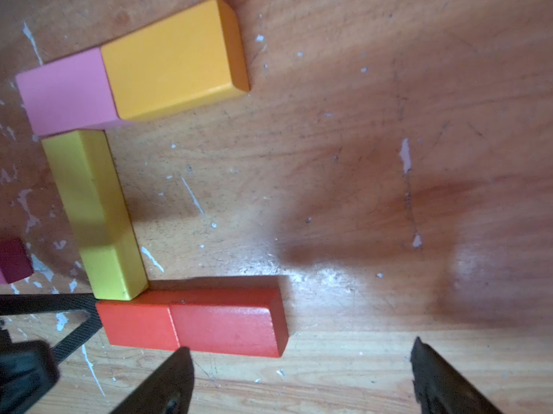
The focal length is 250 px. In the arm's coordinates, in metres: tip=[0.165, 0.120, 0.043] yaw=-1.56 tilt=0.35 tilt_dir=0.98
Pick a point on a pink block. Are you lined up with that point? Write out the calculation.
Pink block: pixel (65, 90)
Going straight down, the gripper lands at: (326, 305)
Gap right in the picture ≈ -0.129 m
Gap up in the picture ≈ 0.096 m
Picture right, in the arm's axes = (cos(yaw), sin(yaw)) = (cos(-1.56), sin(-1.56)) = (0.011, -1.000)
Picture up, in the arm's axes = (-sin(yaw), cos(yaw)) = (1.000, 0.011)
Move = gap right · picture right + gap up · picture up = -0.129 · (0.011, -1.000) + 0.096 · (1.000, 0.011) = (0.095, 0.130) m
New position = tip + move = (0.165, 0.120) + (0.095, 0.130) = (0.260, 0.250) m
Length of the move = √(0.095² + 0.130²) = 0.161 m
Lined up (within 0.02 m)? 0.161 ≥ 0.02, so no
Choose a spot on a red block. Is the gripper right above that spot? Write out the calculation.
Red block: pixel (222, 320)
Going straight down, the gripper lands at: (326, 305)
Gap right in the picture ≈ -0.052 m
Gap up in the picture ≈ -0.009 m
Picture right, in the arm's axes = (cos(yaw), sin(yaw)) = (cos(-1.56), sin(-1.56)) = (0.011, -1.000)
Picture up, in the arm's axes = (-sin(yaw), cos(yaw)) = (1.000, 0.011)
Move = gap right · picture right + gap up · picture up = -0.052 · (0.011, -1.000) + (-0.009) · (1.000, 0.011) = (-0.010, 0.052) m
New position = tip + move = (0.165, 0.120) + (-0.010, 0.052) = (0.155, 0.172) m
Length of the move = √((-0.010)² + 0.052²) = 0.053 m
Lined up (within 0.02 m)? 0.053 ≥ 0.02, so no
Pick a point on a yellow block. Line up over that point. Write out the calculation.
Yellow block: pixel (78, 152)
Going straight down, the gripper lands at: (326, 305)
Gap right in the picture ≈ -0.132 m
Gap up in the picture ≈ 0.069 m
Picture right, in the arm's axes = (cos(yaw), sin(yaw)) = (cos(-1.56), sin(-1.56)) = (0.011, -1.000)
Picture up, in the arm's axes = (-sin(yaw), cos(yaw)) = (1.000, 0.011)
Move = gap right · picture right + gap up · picture up = -0.132 · (0.011, -1.000) + 0.069 · (1.000, 0.011) = (0.068, 0.133) m
New position = tip + move = (0.165, 0.120) + (0.068, 0.133) = (0.233, 0.253) m
Length of the move = √(0.068² + 0.133²) = 0.149 m
Lined up before moving (within 0.02 m)? 0.149 ≥ 0.02, so no
